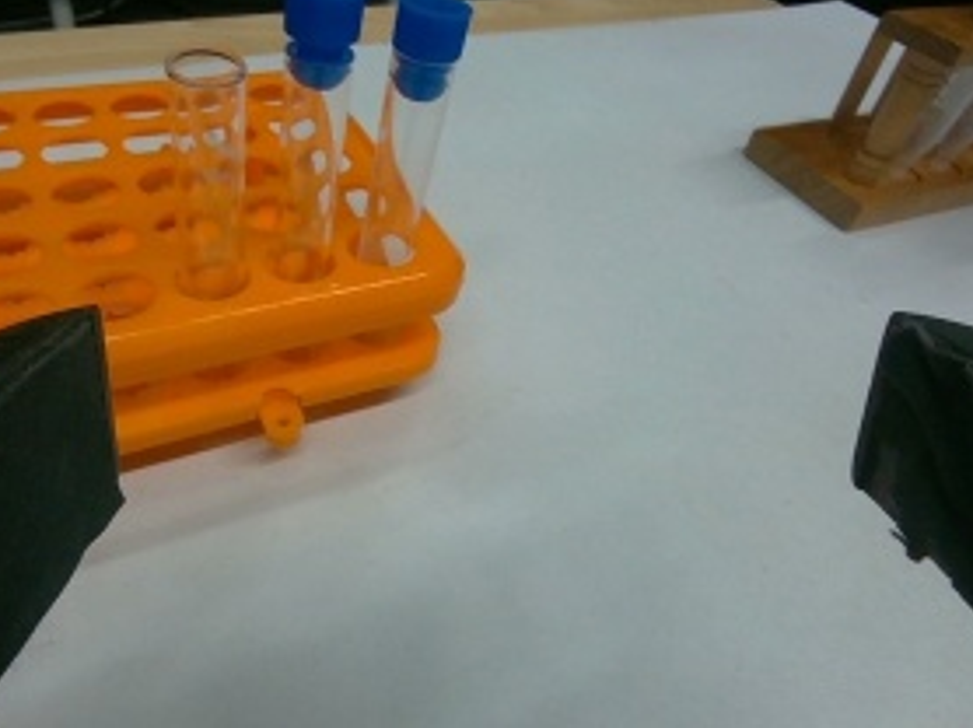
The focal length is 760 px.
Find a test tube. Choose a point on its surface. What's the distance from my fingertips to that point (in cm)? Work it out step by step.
Where the fingertips would meet: pixel (477, 359), depth ≈ 11.4 cm
Test tube: pixel (435, 15), depth ≈ 15.6 cm
Ahead = object depth - fingertip depth = 15.6 - 11.4 = 4.2 cm
Right of the fingertips ≈ -0.5 cm
Down from the fingertips ≈ -6.8 cm
Distance = sqrt(ahead^2 + right^2 + down^2) = sqrt(4.2^2 + (-0.5)^2 + (-6.8)^2) = 8.0 cm
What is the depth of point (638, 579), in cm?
19.4
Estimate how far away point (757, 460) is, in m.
0.229
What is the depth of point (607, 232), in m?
0.309
